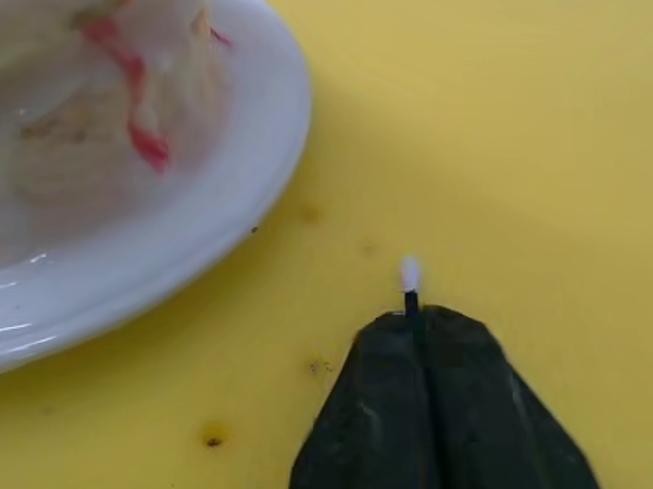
Q1. Which is the more distant of the surface at x=310, y=438 and the match @ x=410, y=276? Answer in a sentence.
A1. I think the match @ x=410, y=276.

Q2. Estimate the distance from the camera to the surface at x=253, y=385. [centimetres] Tell me briefly.
A2. Estimated at 9.6 centimetres.

Q3. Find which of the surface at x=273, y=315 and the surface at x=42, y=63 lies farther from the camera. Answer in a sentence.
A3. The farther one is the surface at x=273, y=315.

Q4. is the surface at x=331, y=277 further away than 20 centimetres from cam
True or false?
A4. false

